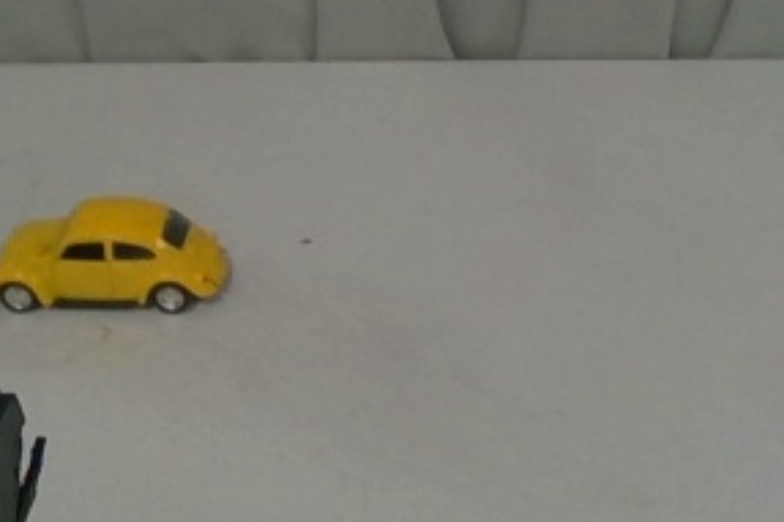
- The car width, in millimeters?
= 49
- Work out how far the car is from the camera's viewpoint. Answer in millimeters.
= 485
- From the image, estimate how long the car really is. Answer in millimeters.
= 105
